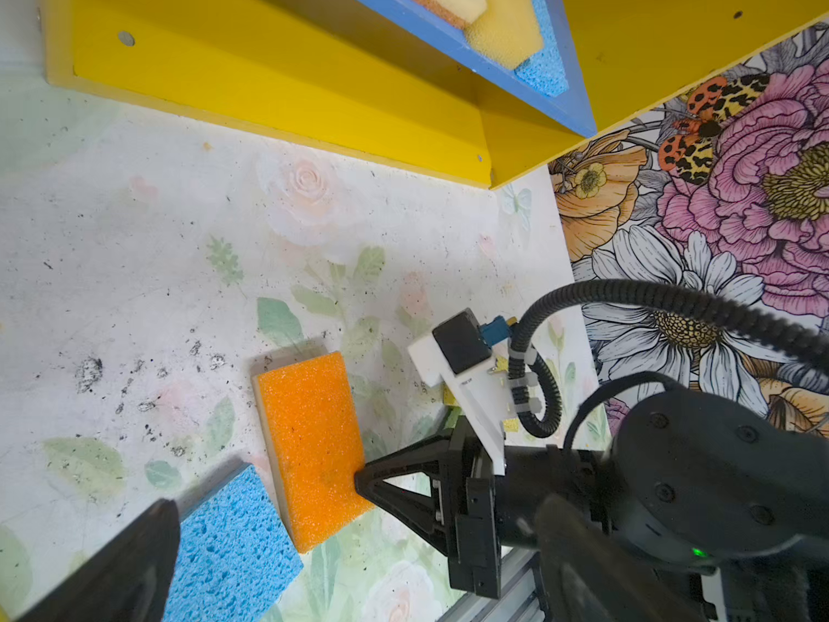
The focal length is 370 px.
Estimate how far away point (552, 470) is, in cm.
21.8
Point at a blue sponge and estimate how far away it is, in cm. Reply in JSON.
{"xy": [240, 564], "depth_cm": 22.3}
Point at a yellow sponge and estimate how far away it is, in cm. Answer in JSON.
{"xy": [306, 404], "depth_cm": 26.6}
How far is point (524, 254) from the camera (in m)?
0.575
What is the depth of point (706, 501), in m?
0.138
